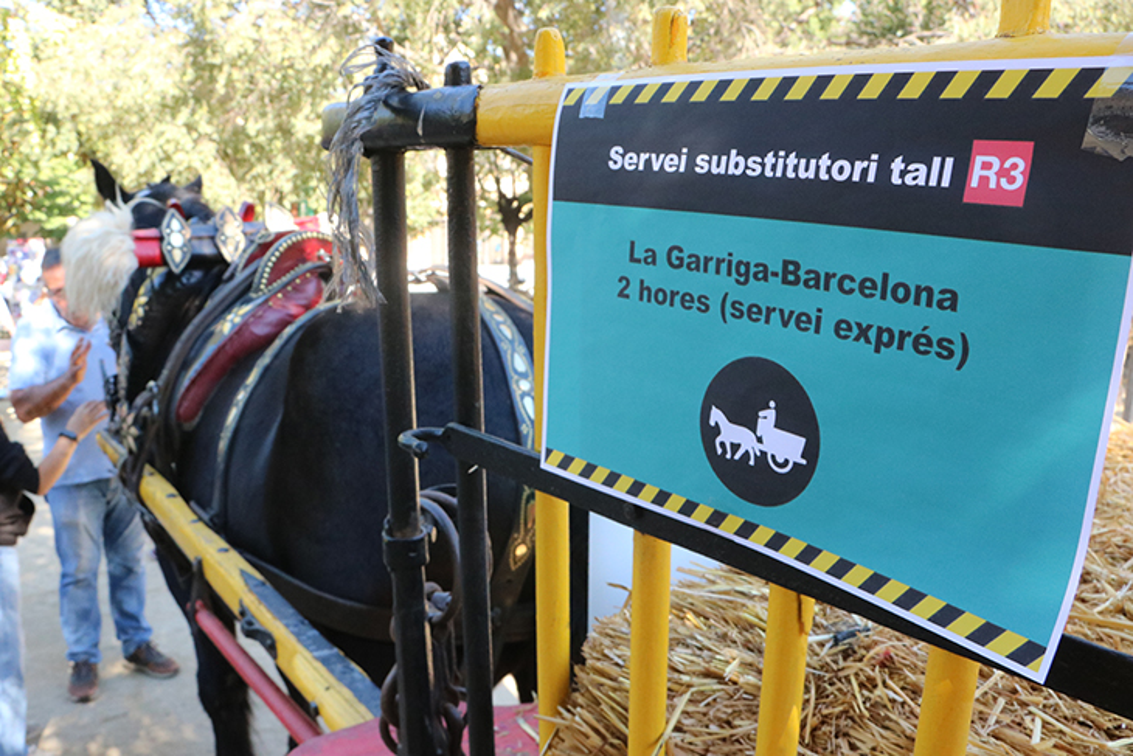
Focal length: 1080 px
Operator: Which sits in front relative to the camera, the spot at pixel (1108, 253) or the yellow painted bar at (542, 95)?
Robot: the spot at pixel (1108, 253)
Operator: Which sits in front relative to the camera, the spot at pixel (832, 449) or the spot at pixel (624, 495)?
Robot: the spot at pixel (832, 449)
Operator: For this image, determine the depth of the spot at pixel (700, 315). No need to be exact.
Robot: 671mm
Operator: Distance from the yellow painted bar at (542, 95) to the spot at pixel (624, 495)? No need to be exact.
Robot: 290mm
